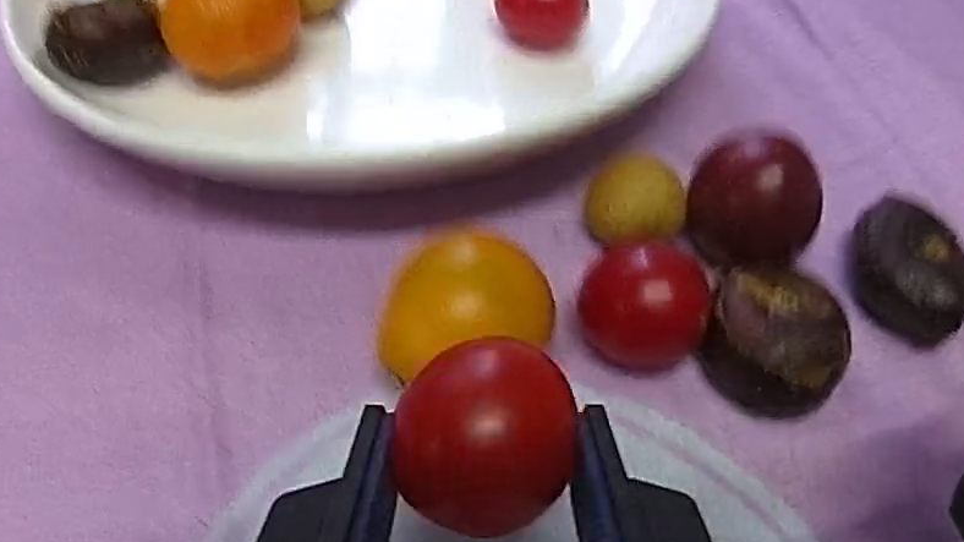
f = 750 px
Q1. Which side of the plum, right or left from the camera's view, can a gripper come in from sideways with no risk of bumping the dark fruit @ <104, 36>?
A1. Right

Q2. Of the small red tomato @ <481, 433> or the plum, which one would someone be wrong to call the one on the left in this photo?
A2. The plum

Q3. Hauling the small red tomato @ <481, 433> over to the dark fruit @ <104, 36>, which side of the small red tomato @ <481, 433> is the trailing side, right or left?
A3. Right

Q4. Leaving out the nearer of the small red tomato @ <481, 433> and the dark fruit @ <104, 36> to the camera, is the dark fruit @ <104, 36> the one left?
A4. Yes

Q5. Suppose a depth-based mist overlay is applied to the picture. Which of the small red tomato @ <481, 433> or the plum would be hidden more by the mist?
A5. The plum

